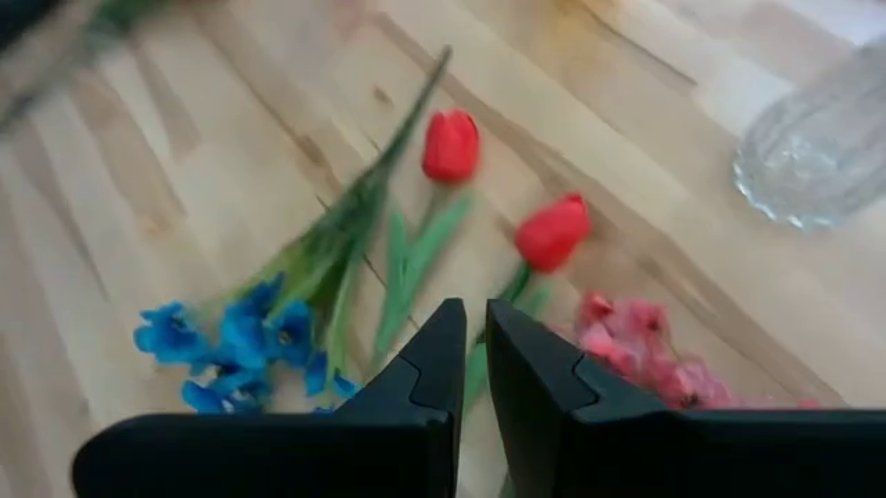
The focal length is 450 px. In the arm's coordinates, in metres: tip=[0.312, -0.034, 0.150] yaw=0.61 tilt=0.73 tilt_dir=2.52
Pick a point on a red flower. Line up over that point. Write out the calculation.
Red flower: pixel (555, 228)
Where the gripper would land: (538, 362)
Offset right in the image ≈ 0.015 m
Offset up in the image ≈ 0.067 m
Image right, in the arm's axes = (cos(yaw), sin(yaw)) = (cos(0.61), sin(0.61)) = (0.820, 0.573)
Image up, in the arm's axes = (-sin(yaw), cos(yaw)) = (-0.573, 0.820)
Move = offset right × image right + offset up × image up = 0.015 × (0.820, 0.573) + 0.067 × (-0.573, 0.820) = (-0.026, 0.064) m
New position = tip + move = (0.312, -0.034) + (-0.026, 0.064) = (0.286, 0.030) m
Distance to move = √((-0.026)² + 0.064²) = 0.069 m
Lined up before the move (within 0.02 m)? 0.069 ≥ 0.02, so no
